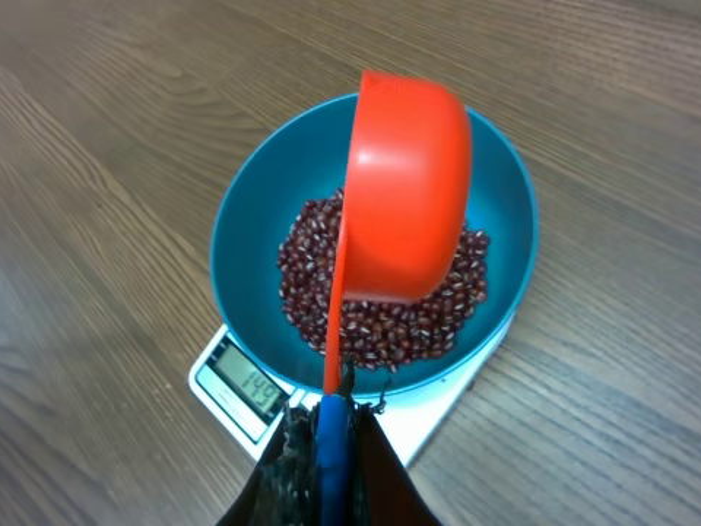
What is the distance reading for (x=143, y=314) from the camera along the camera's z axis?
0.377 metres

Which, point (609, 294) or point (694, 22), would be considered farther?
point (694, 22)

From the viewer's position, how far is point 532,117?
0.354 meters

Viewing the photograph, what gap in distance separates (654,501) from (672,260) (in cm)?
13.9

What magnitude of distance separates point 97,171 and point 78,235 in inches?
2.68

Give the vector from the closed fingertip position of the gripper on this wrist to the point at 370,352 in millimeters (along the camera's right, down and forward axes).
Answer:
(13, 16, 172)

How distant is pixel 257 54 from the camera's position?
17.86 inches

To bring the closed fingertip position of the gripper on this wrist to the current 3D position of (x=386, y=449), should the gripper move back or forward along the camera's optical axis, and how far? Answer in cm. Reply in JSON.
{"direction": "back", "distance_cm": 2.2}

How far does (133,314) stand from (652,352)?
1.200 feet

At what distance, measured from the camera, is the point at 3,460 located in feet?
1.185

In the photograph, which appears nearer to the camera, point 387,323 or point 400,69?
point 387,323

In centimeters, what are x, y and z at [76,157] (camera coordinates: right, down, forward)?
(-27.4, -10.6, 46.7)

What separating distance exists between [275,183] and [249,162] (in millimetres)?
24

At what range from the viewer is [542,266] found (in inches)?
12.25

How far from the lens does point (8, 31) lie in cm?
59.0

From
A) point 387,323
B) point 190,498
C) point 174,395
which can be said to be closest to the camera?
point 387,323

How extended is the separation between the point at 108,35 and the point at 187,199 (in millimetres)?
271

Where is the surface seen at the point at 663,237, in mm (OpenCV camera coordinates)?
(197, -16, 299)

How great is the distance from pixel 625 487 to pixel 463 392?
9.7 centimetres

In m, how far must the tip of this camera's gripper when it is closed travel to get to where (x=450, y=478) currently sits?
0.215

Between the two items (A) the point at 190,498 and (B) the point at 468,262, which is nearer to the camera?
(B) the point at 468,262

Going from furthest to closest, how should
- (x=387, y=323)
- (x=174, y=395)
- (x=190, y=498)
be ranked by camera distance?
(x=174, y=395) → (x=190, y=498) → (x=387, y=323)

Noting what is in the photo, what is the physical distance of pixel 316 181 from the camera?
0.308 m

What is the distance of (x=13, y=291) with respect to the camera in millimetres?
423

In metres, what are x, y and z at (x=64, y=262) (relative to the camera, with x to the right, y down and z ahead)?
(-0.257, -0.001, 0.420)

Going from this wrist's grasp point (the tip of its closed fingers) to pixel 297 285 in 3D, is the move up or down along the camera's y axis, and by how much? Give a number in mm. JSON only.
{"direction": "up", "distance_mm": 21}

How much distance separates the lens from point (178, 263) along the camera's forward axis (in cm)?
38.6
